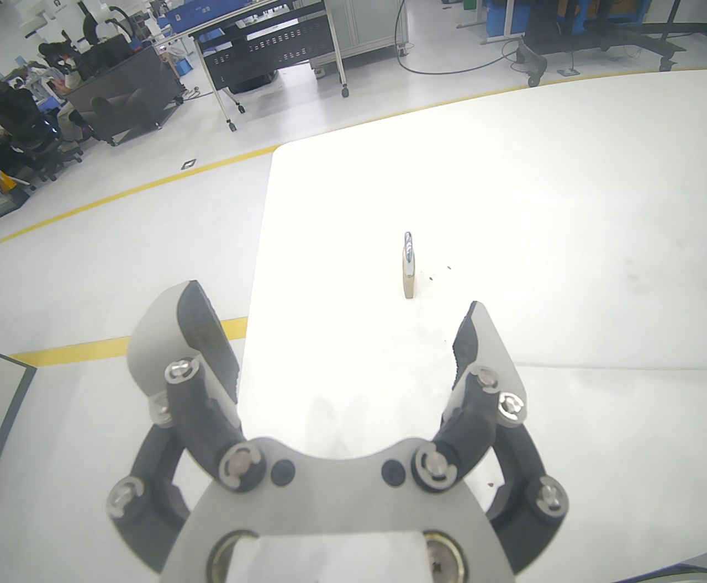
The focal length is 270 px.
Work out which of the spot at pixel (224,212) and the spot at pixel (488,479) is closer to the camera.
The spot at pixel (488,479).
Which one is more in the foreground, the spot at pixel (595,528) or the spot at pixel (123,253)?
The spot at pixel (595,528).
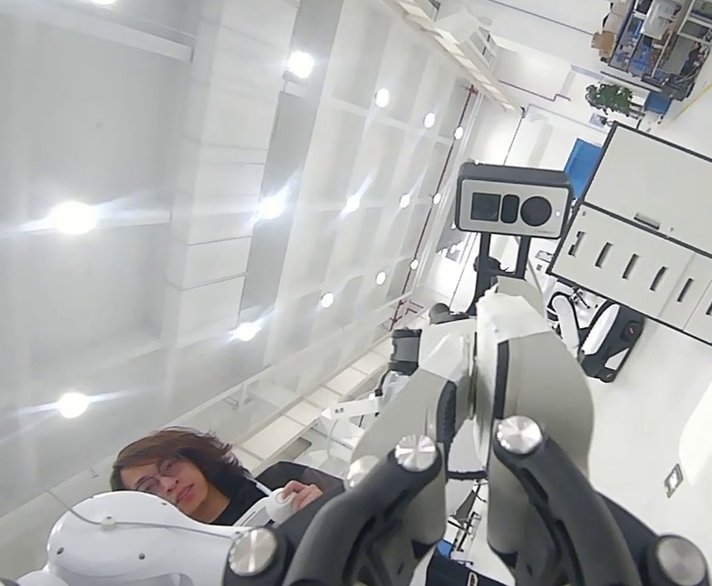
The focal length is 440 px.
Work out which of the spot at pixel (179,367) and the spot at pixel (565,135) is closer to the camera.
The spot at pixel (179,367).
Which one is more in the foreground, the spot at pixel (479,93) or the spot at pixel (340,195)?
The spot at pixel (340,195).
